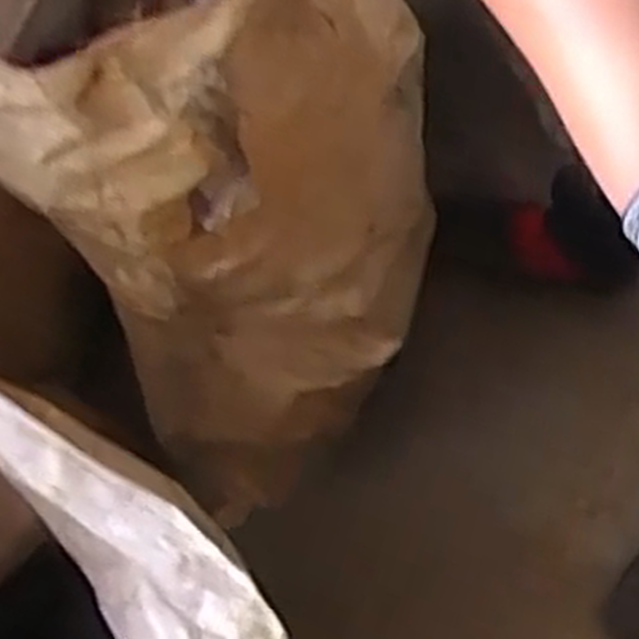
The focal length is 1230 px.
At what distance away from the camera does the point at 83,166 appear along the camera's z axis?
0.846 meters

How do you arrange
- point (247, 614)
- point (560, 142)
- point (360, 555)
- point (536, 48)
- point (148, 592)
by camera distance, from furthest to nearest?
1. point (560, 142)
2. point (360, 555)
3. point (148, 592)
4. point (247, 614)
5. point (536, 48)

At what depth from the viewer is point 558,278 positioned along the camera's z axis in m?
1.331

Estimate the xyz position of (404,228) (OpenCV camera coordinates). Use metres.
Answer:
(0.073, -0.078, 1.059)

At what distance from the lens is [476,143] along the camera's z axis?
1.337 metres

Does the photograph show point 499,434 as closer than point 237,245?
No

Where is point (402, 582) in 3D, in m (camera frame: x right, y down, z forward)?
(0.078, 0.245, 1.140)

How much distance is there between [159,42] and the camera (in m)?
0.787

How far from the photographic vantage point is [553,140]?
1392 millimetres

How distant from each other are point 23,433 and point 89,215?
0.852 ft

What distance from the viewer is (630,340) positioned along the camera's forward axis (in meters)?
1.324

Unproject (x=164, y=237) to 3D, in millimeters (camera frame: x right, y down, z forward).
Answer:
(-112, -59, 918)

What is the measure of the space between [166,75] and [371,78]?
0.671 feet

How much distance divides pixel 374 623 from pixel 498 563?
0.480 ft

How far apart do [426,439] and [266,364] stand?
18.9cm

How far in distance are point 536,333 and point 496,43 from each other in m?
0.332

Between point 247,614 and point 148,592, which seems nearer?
point 247,614

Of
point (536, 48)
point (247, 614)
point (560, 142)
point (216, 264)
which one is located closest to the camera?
point (536, 48)

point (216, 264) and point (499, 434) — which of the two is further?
point (499, 434)

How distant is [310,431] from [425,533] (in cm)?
14.6

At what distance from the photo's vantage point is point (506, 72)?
1.375m

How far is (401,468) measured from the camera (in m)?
1.183

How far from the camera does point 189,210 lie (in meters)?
0.887
